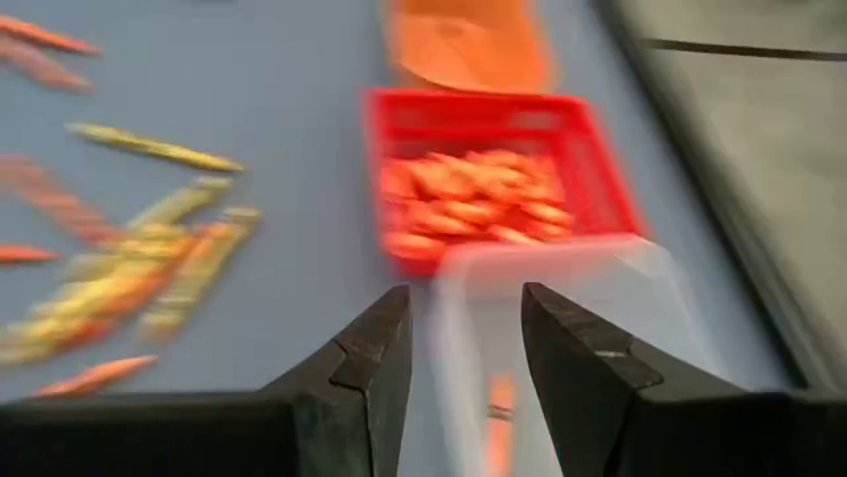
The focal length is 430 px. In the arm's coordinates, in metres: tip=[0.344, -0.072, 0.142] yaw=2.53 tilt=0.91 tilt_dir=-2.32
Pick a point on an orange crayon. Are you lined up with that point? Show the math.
Orange crayon: at (496, 411)
Going straight down, the gripper lands at: (400, 408)
Gap right in the picture ~ 0.052 m
Gap up in the picture ~ 0.000 m
Picture right, in the arm's axes = (cos(yaw), sin(yaw)) = (cos(2.53), sin(2.53)) = (-0.819, 0.574)
Picture up, in the arm's axes = (-sin(yaw), cos(yaw)) = (-0.574, -0.819)
Move = gap right * picture right + gap up * picture up = 0.052 * (-0.819, 0.574) + 0.000 * (-0.574, -0.819) = (-0.043, 0.030) m
New position = tip + move = (0.344, -0.072) + (-0.043, 0.030) = (0.301, -0.042) m
Length of the move = sqrt((-0.043)**2 + 0.030**2) = 0.052 m
Lined up (within 0.02 m)? 0.052 >= 0.02, so no
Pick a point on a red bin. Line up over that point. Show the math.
Red bin: at (477, 199)
Going straight down, the gripper lands at: (400, 408)
Gap right in the picture ~ 0.048 m
Gap up in the picture ~ 0.137 m
Picture right, in the arm's axes = (cos(yaw), sin(yaw)) = (cos(2.53), sin(2.53)) = (-0.819, 0.574)
Picture up, in the arm's axes = (-sin(yaw), cos(yaw)) = (-0.574, -0.819)
Move = gap right * picture right + gap up * picture up = 0.048 * (-0.819, 0.574) + 0.137 * (-0.574, -0.819) = (-0.118, -0.085) m
New position = tip + move = (0.344, -0.072) + (-0.118, -0.085) = (0.226, -0.157) m
Length of the move = sqrt((-0.118)**2 + (-0.085)**2) = 0.145 m
Lined up before the move (within 0.02 m)? 0.145 >= 0.02, so no
